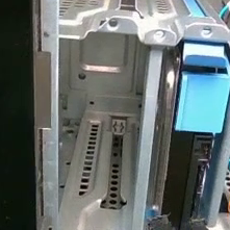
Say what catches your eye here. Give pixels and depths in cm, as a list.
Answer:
- bare metal drive cage (103,145): 30.6 cm
- disk (187,165): 19.1 cm

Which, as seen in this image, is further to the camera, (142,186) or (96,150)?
(96,150)

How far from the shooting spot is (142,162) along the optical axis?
0.190 m

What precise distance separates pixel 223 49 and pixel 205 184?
2.90 inches

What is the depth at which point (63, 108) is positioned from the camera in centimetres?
34.9

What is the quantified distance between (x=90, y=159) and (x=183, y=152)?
11.1 centimetres

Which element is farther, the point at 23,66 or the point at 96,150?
the point at 96,150

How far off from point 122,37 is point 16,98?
0.178m

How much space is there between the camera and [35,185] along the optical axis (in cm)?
17.4

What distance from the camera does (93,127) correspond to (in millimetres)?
329

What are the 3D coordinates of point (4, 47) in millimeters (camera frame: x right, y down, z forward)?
(-39, -24, 146)

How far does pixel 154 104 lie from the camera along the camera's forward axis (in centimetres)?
17.7

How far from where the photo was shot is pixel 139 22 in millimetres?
165

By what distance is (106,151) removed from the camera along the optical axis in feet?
0.975

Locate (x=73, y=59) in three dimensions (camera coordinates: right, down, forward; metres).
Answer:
(-0.033, -0.044, 0.331)

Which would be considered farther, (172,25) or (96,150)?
(96,150)

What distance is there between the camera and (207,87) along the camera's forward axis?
168 millimetres

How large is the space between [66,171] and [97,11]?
0.125m
